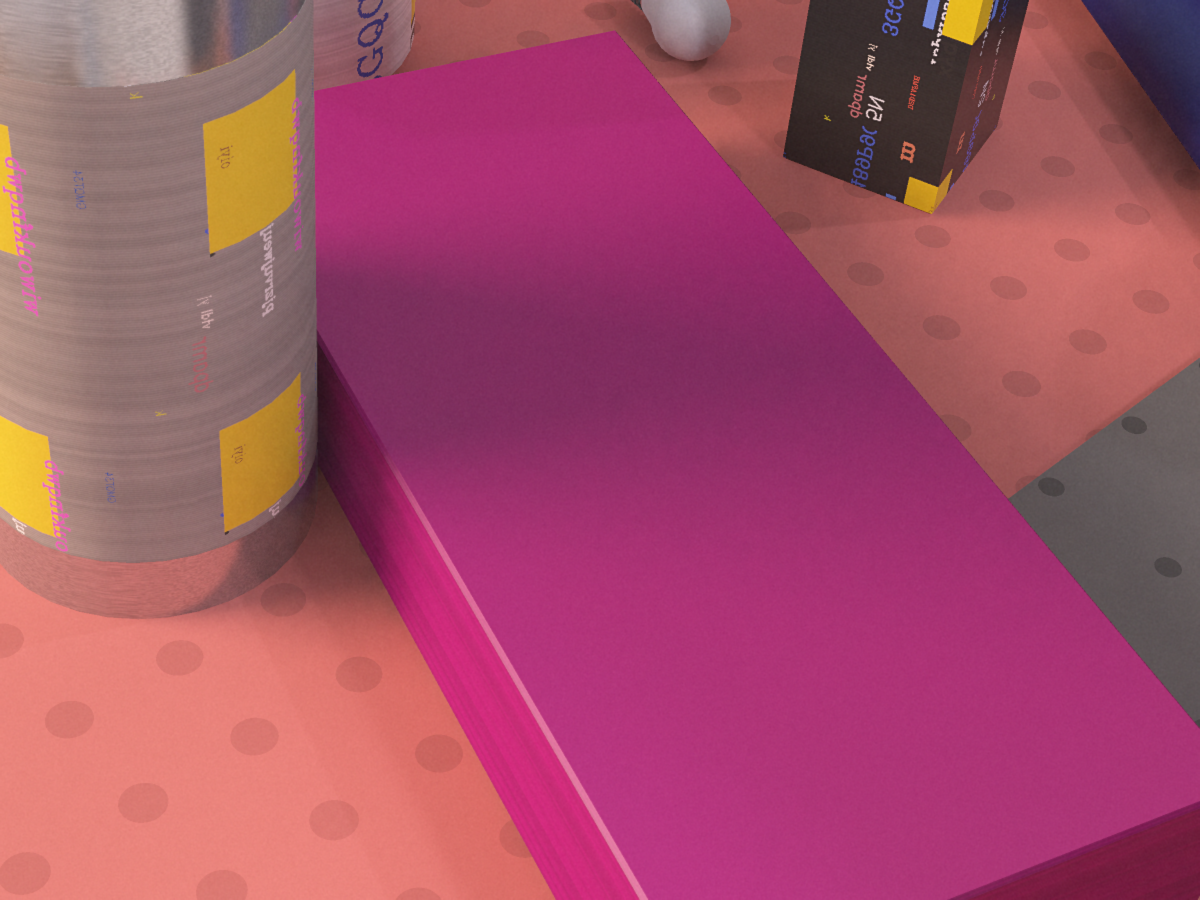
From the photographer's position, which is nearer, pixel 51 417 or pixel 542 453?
pixel 51 417

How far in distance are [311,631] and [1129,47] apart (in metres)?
0.263

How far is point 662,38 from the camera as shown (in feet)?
1.736

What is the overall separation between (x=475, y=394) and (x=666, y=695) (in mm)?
76

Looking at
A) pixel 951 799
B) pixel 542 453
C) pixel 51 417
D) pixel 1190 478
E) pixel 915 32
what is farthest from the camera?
pixel 915 32

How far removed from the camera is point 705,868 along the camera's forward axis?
0.323 m

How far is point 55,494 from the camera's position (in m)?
0.373

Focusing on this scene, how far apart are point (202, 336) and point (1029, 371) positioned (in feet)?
0.630

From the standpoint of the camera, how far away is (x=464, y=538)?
0.367m

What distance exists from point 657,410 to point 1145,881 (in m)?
0.118

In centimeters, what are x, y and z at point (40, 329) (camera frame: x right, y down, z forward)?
(-8.9, -1.9, 34.6)

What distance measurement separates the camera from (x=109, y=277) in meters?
0.338

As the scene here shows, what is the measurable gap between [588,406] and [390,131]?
0.296 feet

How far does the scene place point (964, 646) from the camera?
35.9 cm

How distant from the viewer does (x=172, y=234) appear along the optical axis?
335 millimetres

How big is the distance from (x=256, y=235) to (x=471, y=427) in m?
0.060

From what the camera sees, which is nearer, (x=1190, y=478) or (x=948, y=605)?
(x=948, y=605)

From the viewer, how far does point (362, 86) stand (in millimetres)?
460

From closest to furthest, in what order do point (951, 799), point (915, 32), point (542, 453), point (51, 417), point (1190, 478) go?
point (951, 799), point (51, 417), point (542, 453), point (1190, 478), point (915, 32)

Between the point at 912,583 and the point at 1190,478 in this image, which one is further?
the point at 1190,478

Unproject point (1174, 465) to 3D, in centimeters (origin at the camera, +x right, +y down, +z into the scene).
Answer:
(11.7, 0.3, 44.3)

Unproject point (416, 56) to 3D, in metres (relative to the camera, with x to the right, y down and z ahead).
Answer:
(-0.045, -0.096, 0.529)

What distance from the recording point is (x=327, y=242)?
1.382 feet
